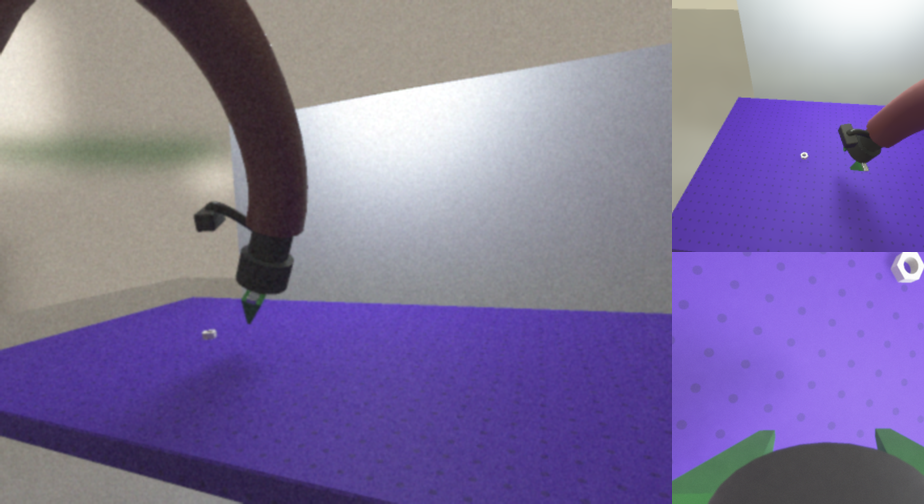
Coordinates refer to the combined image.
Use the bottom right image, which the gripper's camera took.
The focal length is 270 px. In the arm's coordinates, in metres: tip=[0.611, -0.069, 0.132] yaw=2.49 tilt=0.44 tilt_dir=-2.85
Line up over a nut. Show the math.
Nut: at (913, 264)
Going straight down, the gripper lands at: (803, 409)
Gap right in the image ~ 0.083 m
Gap up in the image ~ 0.102 m
Image right, in the arm's axes = (cos(yaw), sin(yaw)) = (cos(2.49), sin(2.49)) = (-0.795, 0.606)
Image up, in the arm's axes = (-sin(yaw), cos(yaw)) = (-0.606, -0.795)
Move = gap right * image right + gap up * image up = 0.083 * (-0.795, 0.606) + 0.102 * (-0.606, -0.795) = (-0.128, -0.031) m
New position = tip + move = (0.611, -0.069) + (-0.128, -0.031) = (0.483, -0.100) m
Length of the move = sqrt((-0.128)**2 + (-0.031)**2) = 0.132 m
Lined up to begin with (within 0.02 m)? 0.132 >= 0.02, so no
